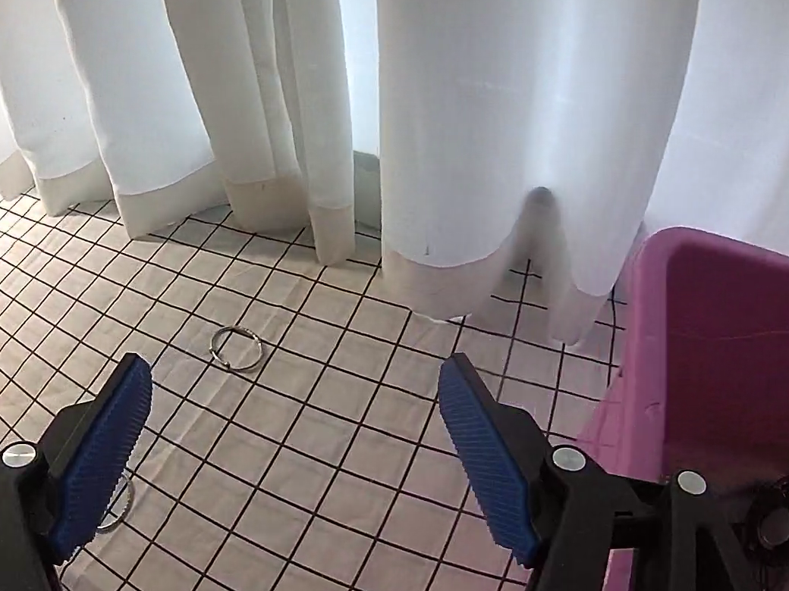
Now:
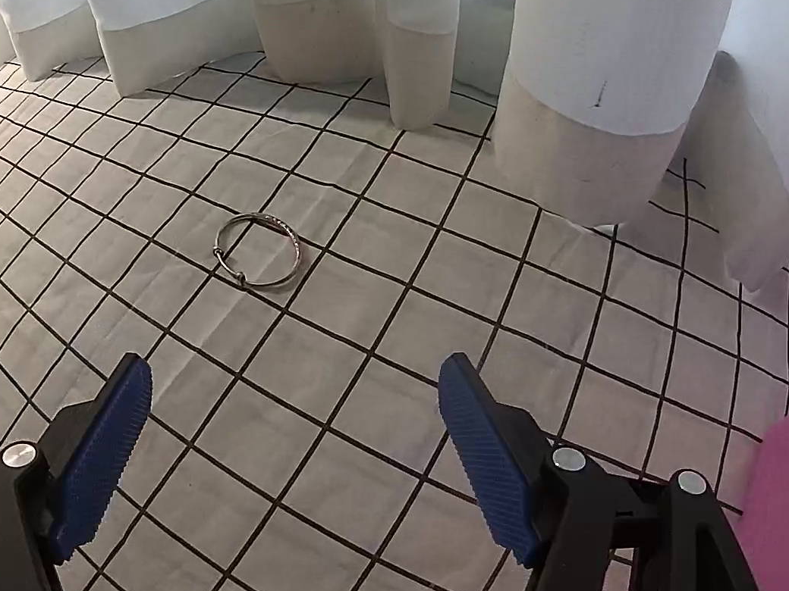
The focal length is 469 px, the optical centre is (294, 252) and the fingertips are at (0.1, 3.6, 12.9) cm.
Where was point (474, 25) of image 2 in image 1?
[373, 187]
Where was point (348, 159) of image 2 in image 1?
[289, 288]
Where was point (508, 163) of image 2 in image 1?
[389, 284]
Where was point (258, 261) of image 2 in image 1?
[237, 355]
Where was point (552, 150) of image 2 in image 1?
[408, 279]
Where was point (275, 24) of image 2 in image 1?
[239, 193]
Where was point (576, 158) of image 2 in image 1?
[423, 283]
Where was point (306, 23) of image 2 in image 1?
[260, 193]
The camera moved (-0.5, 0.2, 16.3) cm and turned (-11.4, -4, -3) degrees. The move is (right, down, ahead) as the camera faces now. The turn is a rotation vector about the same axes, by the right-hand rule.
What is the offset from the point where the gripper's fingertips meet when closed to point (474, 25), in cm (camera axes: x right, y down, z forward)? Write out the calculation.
Match in image 1: (373, 187)
Lens distortion: too large to triangulate
Estimated depth ≈ 25.7 cm
Right of the camera ≈ 11.4 cm
Down from the camera ≈ -14.5 cm
From the fingertips = (right, down, depth) − fingertips = (11.4, -14.5, 25.7) − (0.1, 3.6, 12.9) = (11.3, -18.1, 12.8) cm
Is that point where the fingertips would close? no
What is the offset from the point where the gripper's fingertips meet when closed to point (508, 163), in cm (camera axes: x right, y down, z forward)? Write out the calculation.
Match in image 1: (389, 284)
Lens distortion: too large to triangulate
Estimated depth ≈ 23.7 cm
Right of the camera ≈ 11.8 cm
Down from the camera ≈ -4.9 cm
From the fingertips = (right, down, depth) − fingertips = (11.8, -4.9, 23.7) − (0.1, 3.6, 12.9) = (11.7, -8.5, 10.8) cm
Is that point where the fingertips would close? no
